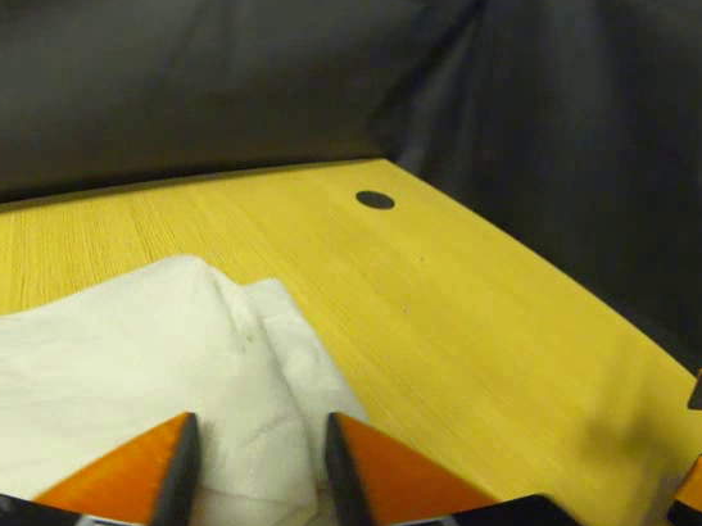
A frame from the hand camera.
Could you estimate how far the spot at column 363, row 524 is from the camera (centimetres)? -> 7.9 centimetres
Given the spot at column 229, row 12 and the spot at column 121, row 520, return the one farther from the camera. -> the spot at column 229, row 12
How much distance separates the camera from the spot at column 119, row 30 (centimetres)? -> 31.5 centimetres
